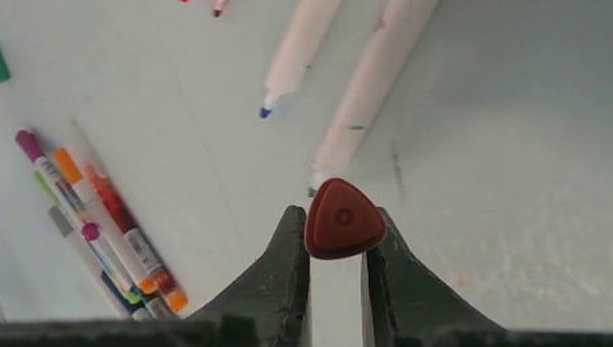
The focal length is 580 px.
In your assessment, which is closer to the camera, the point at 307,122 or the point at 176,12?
the point at 307,122

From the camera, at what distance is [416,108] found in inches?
6.96

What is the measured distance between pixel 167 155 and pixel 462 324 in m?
0.254

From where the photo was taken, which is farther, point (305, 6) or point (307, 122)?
point (307, 122)

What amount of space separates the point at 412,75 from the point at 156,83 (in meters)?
0.160

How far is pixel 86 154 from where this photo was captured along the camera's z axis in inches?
15.51

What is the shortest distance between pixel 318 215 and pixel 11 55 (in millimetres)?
402

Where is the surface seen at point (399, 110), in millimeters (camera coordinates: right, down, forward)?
(30, -20, 182)

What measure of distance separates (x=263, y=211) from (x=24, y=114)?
11.51 inches

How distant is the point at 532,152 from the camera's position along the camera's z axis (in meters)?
0.153

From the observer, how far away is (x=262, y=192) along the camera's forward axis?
10.07 inches

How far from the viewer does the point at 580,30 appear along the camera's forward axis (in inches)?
5.19

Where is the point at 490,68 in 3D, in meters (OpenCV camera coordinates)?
(0.050, -0.029, 0.153)

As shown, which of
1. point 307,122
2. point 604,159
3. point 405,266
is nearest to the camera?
point 405,266

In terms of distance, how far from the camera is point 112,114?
341mm

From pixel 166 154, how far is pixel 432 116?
0.177 meters

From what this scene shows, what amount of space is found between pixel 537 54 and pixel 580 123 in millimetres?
21

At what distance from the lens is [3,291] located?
0.780 metres

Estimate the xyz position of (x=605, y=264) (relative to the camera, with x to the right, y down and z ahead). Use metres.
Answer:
(0.079, 0.024, 0.148)

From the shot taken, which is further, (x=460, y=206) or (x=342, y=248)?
(x=460, y=206)

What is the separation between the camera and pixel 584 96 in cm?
13.7

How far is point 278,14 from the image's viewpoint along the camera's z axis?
0.208m

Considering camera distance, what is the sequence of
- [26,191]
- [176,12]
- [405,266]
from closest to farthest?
[405,266], [176,12], [26,191]
